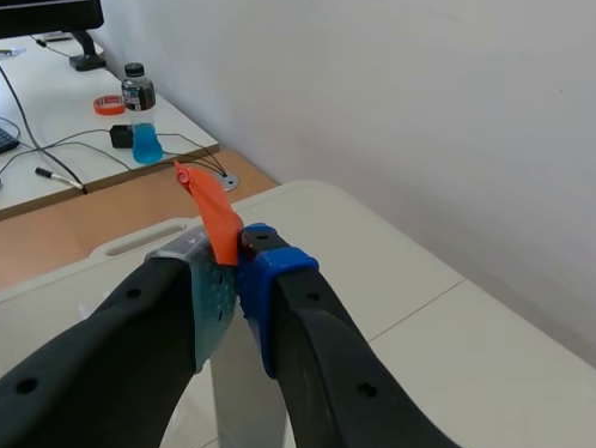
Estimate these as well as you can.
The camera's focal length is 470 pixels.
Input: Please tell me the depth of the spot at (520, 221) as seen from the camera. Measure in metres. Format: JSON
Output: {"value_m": 0.625}
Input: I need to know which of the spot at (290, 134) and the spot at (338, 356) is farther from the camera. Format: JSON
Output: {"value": "spot at (290, 134)"}
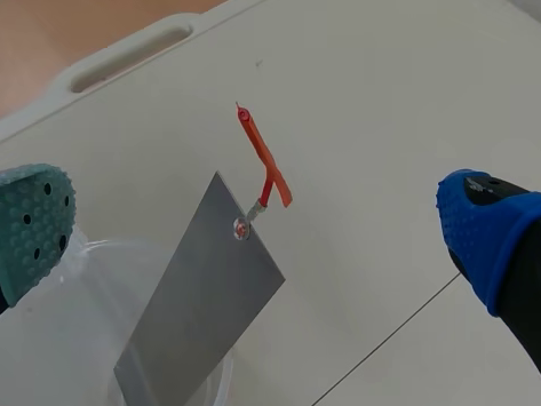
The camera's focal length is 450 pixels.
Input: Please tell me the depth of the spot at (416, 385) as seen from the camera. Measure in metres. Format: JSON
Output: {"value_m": 0.234}
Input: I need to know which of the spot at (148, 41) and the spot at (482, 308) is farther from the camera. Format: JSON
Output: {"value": "spot at (148, 41)"}
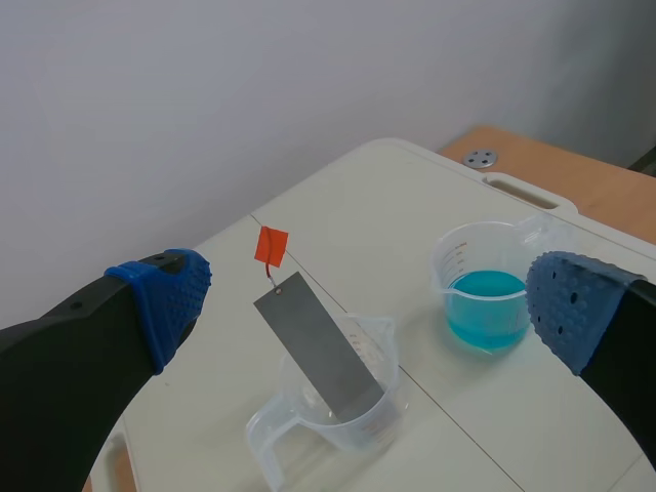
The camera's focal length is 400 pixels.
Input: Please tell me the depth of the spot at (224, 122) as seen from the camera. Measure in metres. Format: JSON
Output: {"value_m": 0.684}
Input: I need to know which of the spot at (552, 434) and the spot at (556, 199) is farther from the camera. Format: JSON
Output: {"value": "spot at (556, 199)"}
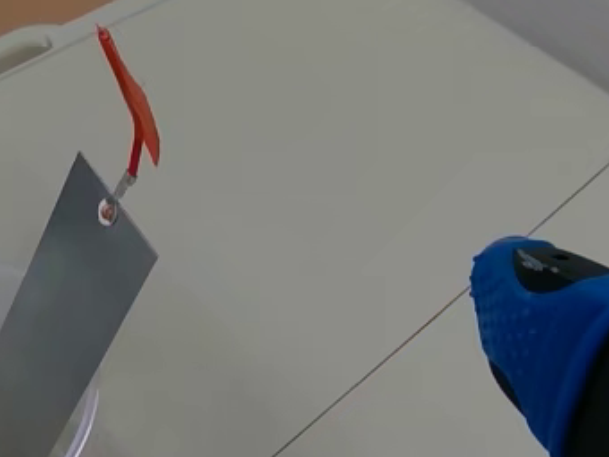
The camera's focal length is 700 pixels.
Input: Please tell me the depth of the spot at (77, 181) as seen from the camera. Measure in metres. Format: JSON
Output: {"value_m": 0.192}
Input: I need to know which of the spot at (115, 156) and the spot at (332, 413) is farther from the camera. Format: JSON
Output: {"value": "spot at (115, 156)"}
